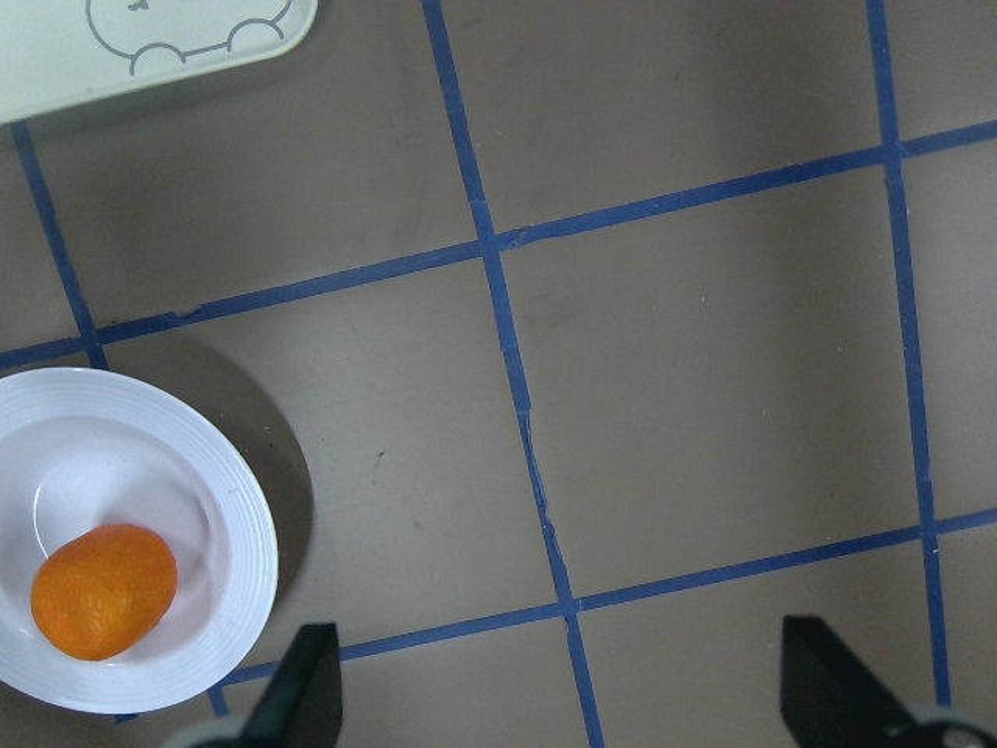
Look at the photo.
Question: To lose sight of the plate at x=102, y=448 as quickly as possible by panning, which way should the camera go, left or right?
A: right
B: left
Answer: A

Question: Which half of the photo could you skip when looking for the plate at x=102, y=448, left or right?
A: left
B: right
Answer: B

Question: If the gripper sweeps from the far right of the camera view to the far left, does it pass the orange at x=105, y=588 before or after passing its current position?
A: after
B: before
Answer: A

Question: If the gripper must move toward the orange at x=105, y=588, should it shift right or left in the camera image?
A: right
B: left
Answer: B

